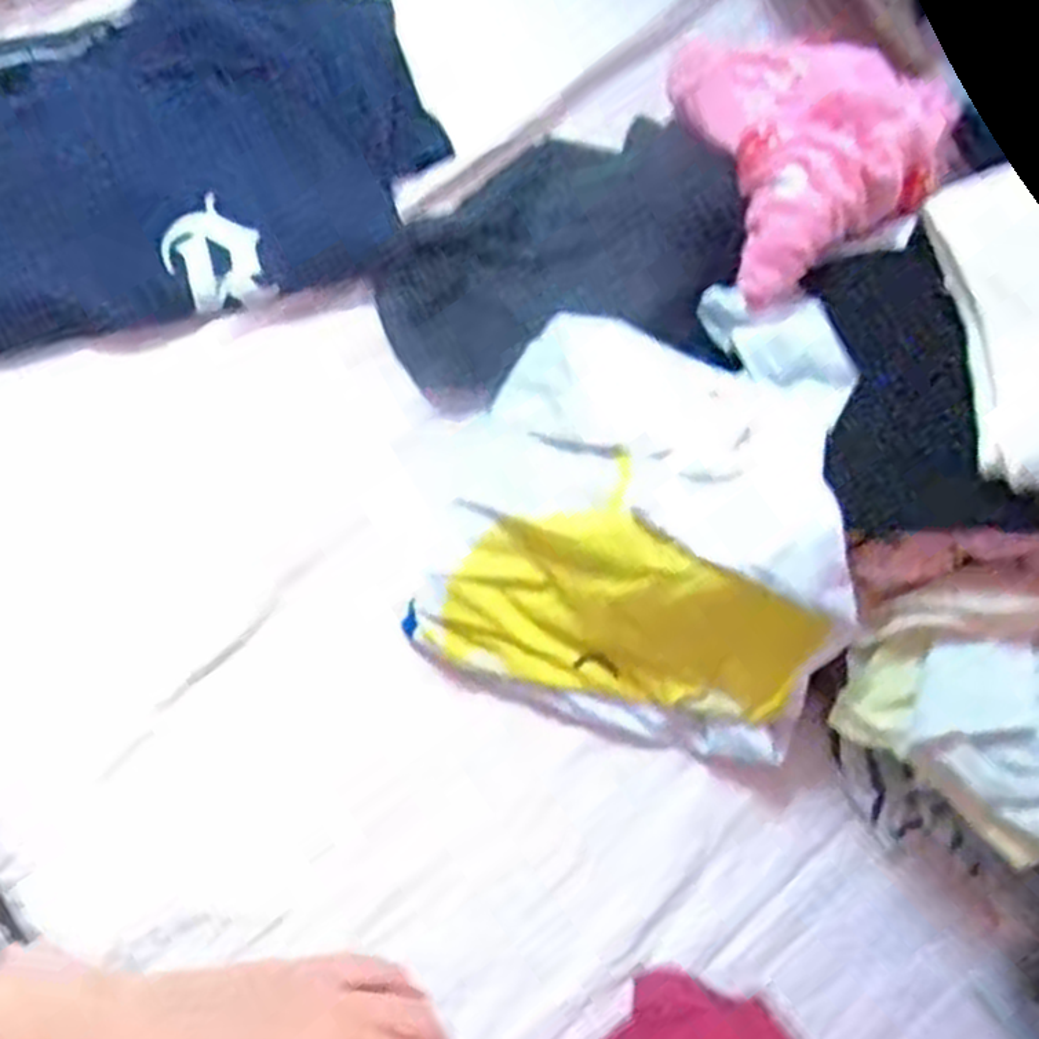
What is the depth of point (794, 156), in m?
0.540
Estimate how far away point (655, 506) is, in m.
0.473
